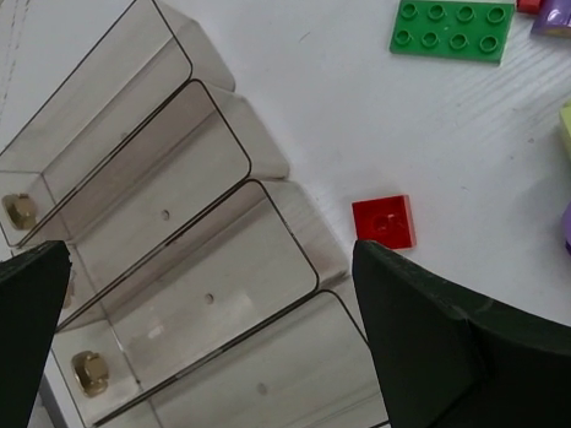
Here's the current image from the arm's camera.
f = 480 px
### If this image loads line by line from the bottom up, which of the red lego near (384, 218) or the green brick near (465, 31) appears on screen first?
the red lego

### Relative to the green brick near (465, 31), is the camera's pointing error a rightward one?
no

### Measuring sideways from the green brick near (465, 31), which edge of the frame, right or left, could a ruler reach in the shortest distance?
right

